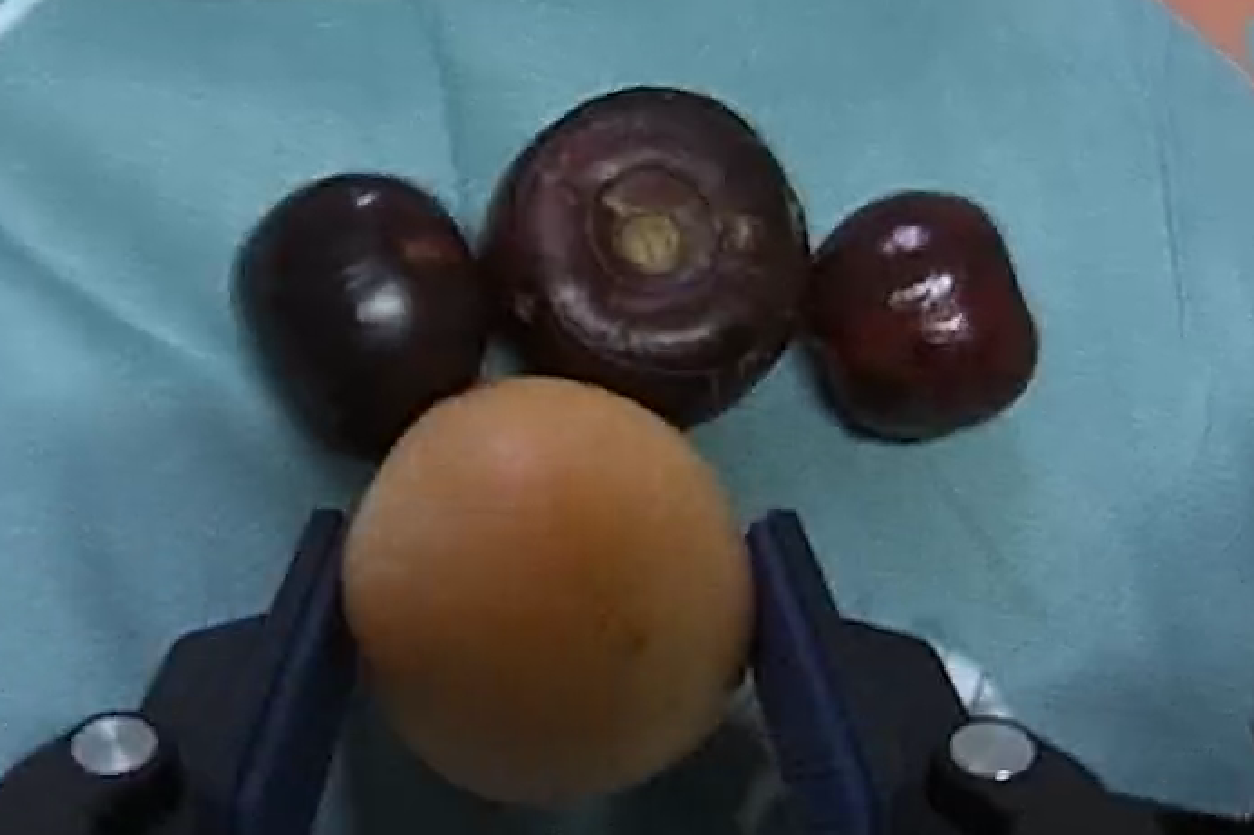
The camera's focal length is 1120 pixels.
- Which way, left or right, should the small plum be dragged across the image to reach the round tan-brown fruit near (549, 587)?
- Right
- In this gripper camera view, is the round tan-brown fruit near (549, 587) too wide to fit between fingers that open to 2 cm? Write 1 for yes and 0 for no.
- 1
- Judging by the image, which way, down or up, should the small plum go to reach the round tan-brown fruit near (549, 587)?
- Down
